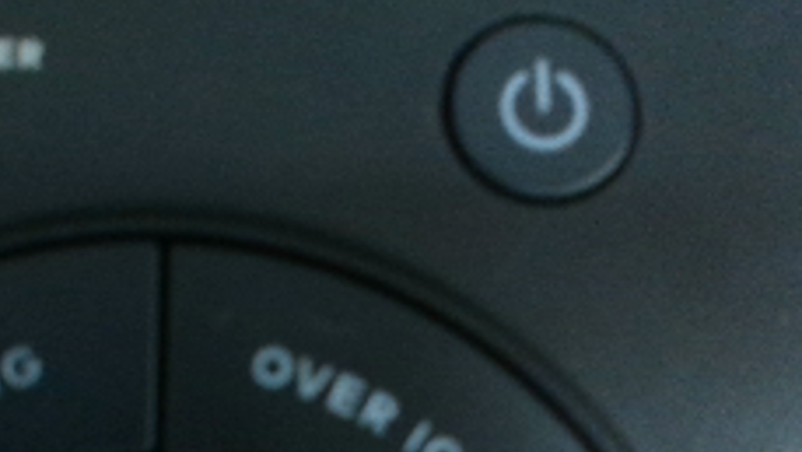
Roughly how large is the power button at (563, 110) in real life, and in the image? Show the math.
Real size ~ 1.2 cm
Endpoints: (450, 110), (635, 110)
Apparent size = 635 - 450 = 185 px
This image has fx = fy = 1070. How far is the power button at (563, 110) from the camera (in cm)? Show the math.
Depth = focal length * real size / apparent size = 1070 * 1.2 / 185 = 6.9 cm
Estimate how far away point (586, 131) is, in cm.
6.8
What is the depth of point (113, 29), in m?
0.067
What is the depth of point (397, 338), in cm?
6.3
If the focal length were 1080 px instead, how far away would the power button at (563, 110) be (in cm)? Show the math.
Depth = focal length * real size / apparent size = 1080 * 1.2 / 185 = 7.0 cm
